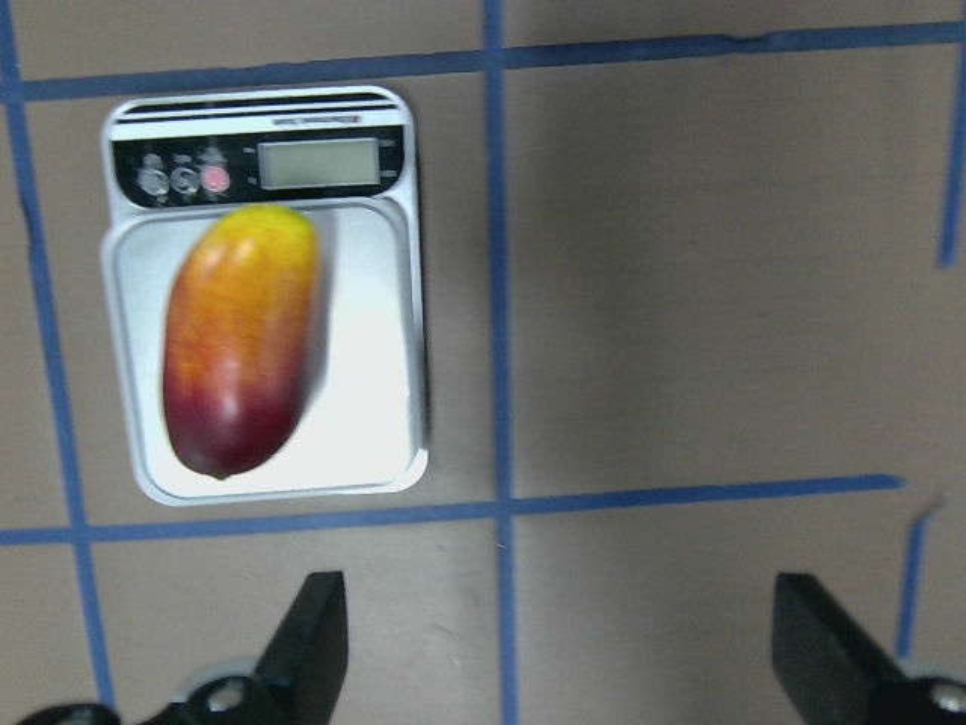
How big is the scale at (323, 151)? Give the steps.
Real size ≈ 20.2 cm
Edges: (252, 93), (276, 497)
Size in pixels = √((276 − 252)² + (497 − 93)²) = 405 px
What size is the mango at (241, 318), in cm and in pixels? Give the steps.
Real size ≈ 12.1 cm
Edges: (233, 472), (247, 207)
Size in pixels = √((247 − 233)² + (472 − 207)²) = 265 px
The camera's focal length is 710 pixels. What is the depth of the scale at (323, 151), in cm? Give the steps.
Depth = focal length × real size ÷ size in pixels = 710 × 20.2 ÷ 405 = 35.4 cm
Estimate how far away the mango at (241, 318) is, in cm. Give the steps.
Depth = focal length × real size ÷ size in pixels = 710 × 12.1 ÷ 265 = 32.4 cm
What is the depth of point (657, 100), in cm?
33.9
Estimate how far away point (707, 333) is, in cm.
36.6
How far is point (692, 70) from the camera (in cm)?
33.8
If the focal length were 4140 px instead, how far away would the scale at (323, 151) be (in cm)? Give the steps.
Depth = focal length × real size ÷ size in pixels = 4140 × 20.2 ÷ 405 = 206.5 cm
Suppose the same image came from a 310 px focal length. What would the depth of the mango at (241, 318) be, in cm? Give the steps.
Depth = focal length × real size ÷ size in pixels = 310 × 12.1 ÷ 265 = 14.2 cm
